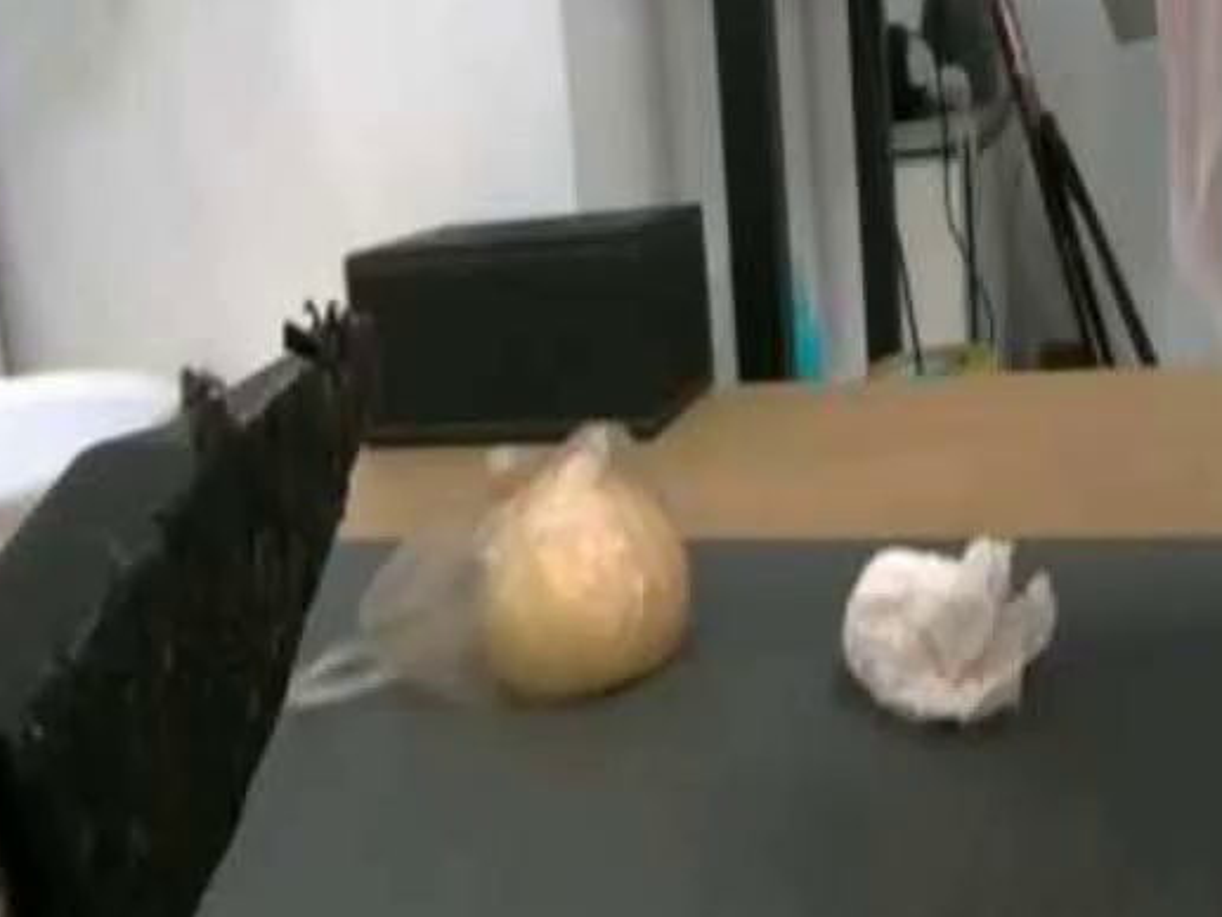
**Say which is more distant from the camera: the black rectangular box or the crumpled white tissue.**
the black rectangular box

